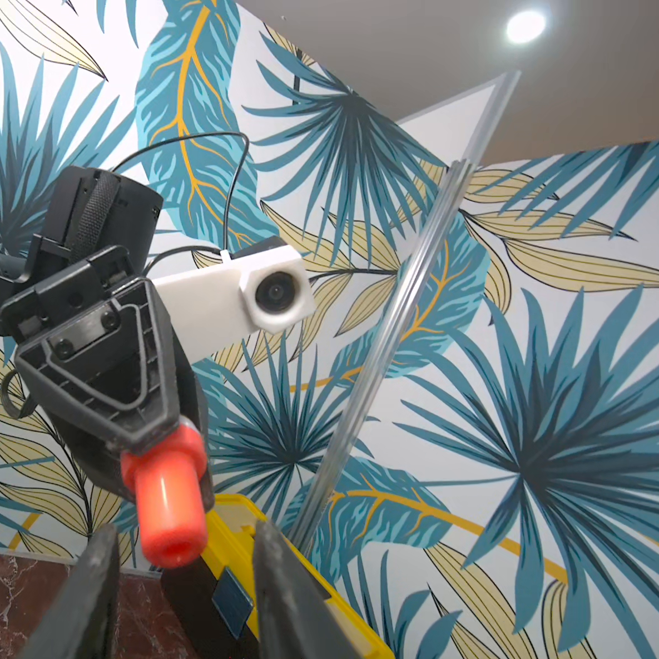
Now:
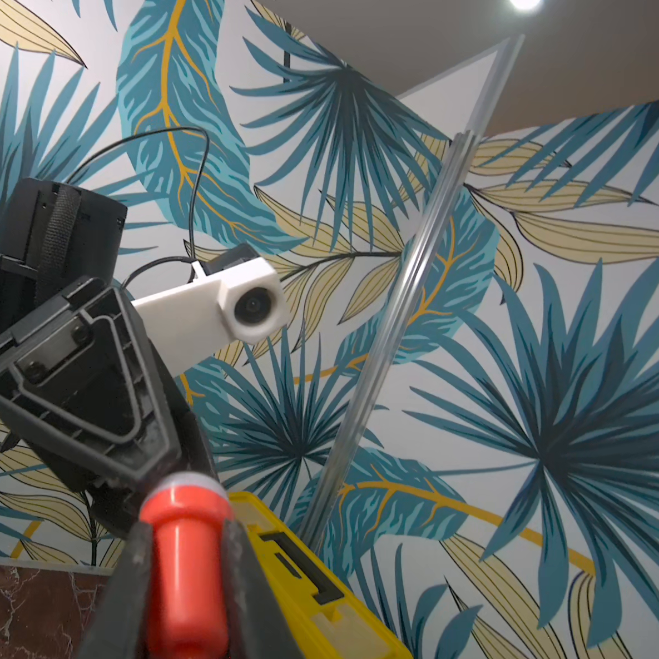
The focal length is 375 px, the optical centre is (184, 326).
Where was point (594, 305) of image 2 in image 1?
[575, 330]
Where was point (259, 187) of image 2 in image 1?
[265, 202]
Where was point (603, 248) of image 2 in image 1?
[585, 278]
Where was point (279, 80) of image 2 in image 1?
[288, 102]
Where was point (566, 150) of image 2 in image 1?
[555, 184]
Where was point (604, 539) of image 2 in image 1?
[577, 550]
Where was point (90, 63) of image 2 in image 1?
[111, 77]
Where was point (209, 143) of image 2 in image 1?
[220, 157]
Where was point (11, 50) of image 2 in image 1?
[38, 61]
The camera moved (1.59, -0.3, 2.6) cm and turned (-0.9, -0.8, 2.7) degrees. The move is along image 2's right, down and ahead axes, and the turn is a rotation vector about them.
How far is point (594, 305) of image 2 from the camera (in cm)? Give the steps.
Same point in image 1: (575, 330)
Lens distortion: small
With the camera's turn undone = (575, 330) rotated by (0.9, 0.8, -2.7) degrees = (586, 305)
Shift in x = 586 - 594 = -8 px, too small to triangulate
Estimated depth: about 50.7 cm
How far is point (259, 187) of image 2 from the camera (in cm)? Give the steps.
Same point in image 1: (265, 202)
Lens distortion: small, but non-square pixels can throw off triangulation
Estimated depth: about 65.1 cm
